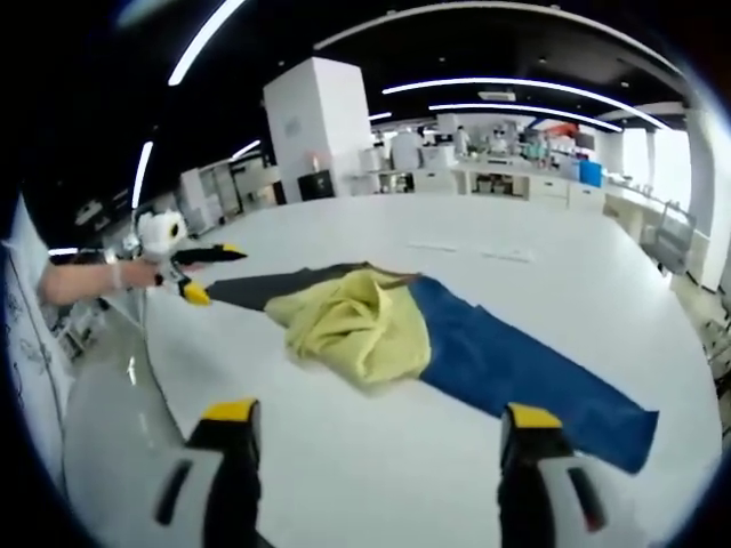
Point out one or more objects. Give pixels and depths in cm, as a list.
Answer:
- garment (377, 325): 31.5 cm

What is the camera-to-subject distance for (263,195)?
5473 millimetres

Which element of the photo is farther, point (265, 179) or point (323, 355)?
point (265, 179)

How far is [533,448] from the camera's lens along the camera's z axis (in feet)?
0.198

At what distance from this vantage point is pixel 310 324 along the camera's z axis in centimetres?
30.1

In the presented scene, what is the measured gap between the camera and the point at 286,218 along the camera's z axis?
43.99 inches

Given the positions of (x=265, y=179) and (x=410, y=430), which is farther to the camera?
(x=265, y=179)

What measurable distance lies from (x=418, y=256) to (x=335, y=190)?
2.559 m

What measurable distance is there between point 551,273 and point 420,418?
1.229 feet

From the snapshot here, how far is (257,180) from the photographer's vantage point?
5.314m

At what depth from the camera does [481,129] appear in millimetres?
5139

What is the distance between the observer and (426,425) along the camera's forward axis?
0.675 ft

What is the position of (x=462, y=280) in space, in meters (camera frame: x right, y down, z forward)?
(0.150, -0.025, 0.406)

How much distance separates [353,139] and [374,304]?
3168mm

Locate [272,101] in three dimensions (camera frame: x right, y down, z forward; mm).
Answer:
(-1421, -2621, 2218)

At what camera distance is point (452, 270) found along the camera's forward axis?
0.439 metres

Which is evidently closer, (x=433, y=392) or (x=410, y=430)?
(x=410, y=430)

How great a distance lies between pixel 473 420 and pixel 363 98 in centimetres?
385.0
